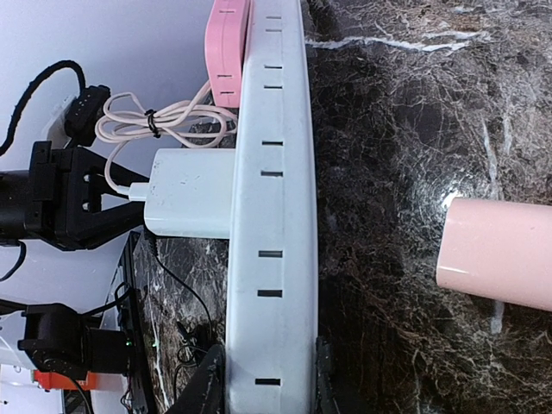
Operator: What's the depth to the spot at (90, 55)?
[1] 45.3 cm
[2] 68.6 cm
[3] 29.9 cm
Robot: 3
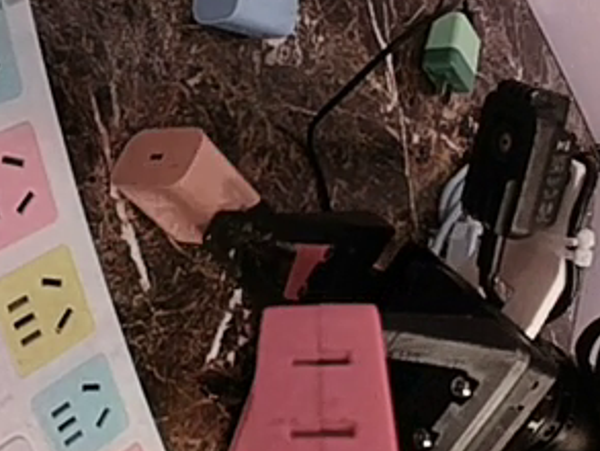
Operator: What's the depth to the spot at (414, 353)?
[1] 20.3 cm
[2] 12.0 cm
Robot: 1
